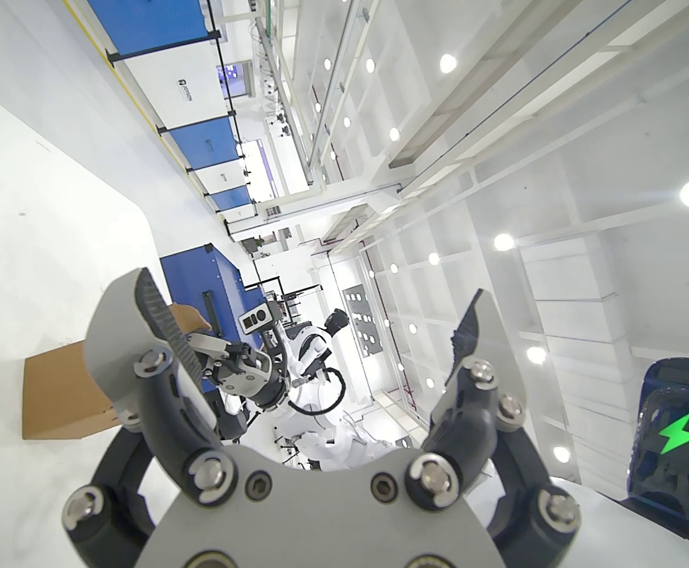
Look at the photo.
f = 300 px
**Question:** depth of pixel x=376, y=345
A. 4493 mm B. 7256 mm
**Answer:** B. 7256 mm

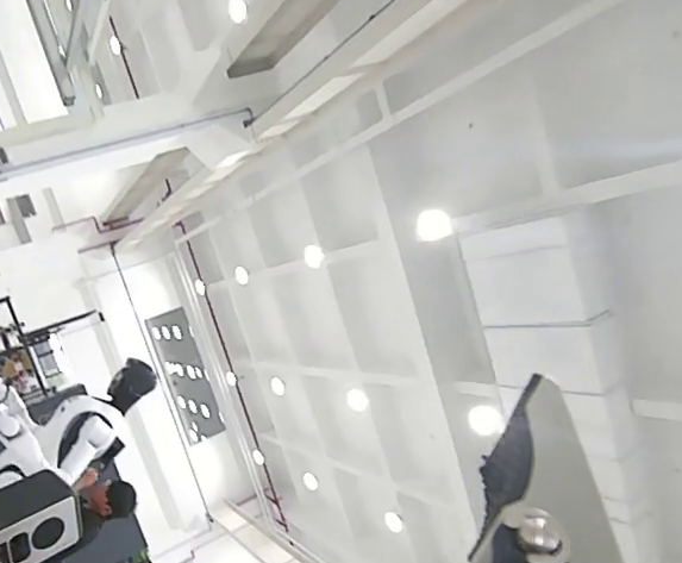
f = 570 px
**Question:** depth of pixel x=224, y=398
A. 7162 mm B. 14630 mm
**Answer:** A. 7162 mm

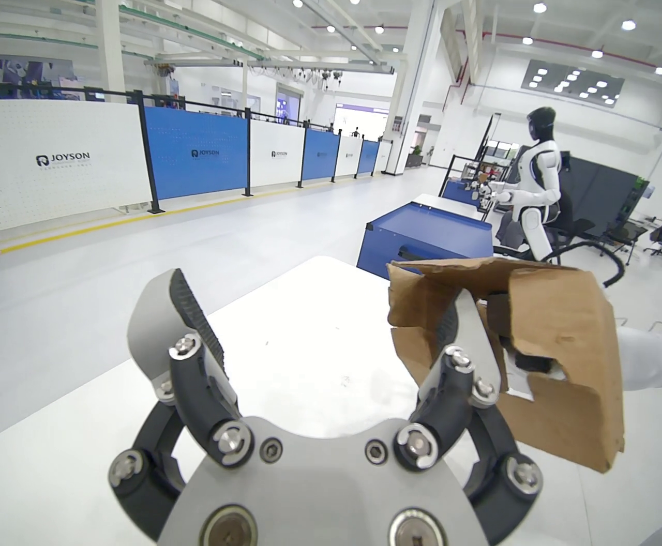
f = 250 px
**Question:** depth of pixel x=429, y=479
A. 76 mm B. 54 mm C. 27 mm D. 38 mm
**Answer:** B. 54 mm

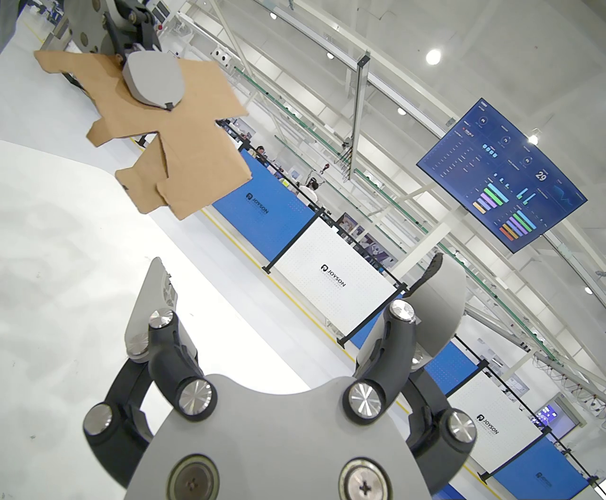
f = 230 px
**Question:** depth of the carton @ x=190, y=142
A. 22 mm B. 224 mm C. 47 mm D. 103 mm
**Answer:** B. 224 mm

